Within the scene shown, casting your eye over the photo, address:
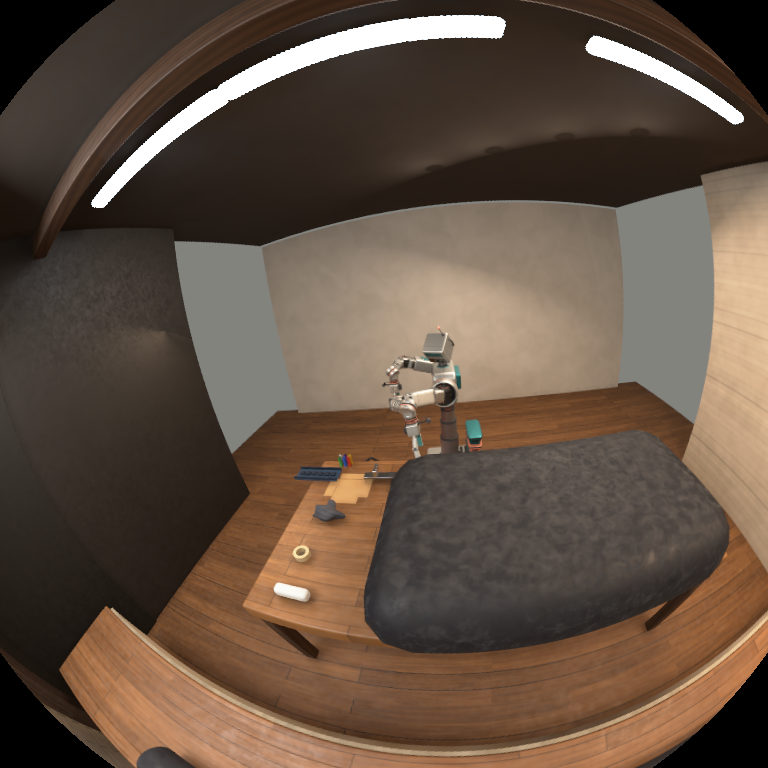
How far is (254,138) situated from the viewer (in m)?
1.15

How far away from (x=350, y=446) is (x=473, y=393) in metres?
2.21

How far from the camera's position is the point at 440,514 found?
0.94m

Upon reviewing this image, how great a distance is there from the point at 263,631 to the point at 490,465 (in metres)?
2.06

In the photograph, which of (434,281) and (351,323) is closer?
(434,281)

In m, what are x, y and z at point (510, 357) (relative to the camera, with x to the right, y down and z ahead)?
(2.052, -0.430, 4.257)

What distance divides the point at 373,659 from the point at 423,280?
4473 mm

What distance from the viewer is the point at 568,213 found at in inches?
126.43

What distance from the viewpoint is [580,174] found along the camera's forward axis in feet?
6.41

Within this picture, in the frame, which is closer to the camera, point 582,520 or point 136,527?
point 582,520

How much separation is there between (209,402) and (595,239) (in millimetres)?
5920

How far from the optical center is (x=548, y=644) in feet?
3.38

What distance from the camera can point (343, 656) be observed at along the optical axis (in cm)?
124.4

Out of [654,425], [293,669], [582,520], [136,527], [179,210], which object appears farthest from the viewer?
[654,425]

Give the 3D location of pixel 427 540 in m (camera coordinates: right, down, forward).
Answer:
(0.145, 0.520, 0.833)

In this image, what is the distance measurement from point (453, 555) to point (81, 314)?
8.963 feet

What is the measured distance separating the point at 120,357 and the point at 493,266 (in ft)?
15.33

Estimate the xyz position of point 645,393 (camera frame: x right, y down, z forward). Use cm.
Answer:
(470.1, 17.1, 353.4)

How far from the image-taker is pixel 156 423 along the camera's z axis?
1.93 meters

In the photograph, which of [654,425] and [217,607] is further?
[654,425]

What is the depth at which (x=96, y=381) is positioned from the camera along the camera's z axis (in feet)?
4.42

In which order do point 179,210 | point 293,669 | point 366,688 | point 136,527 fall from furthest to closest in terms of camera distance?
1. point 179,210
2. point 136,527
3. point 293,669
4. point 366,688

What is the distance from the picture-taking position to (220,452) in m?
2.72
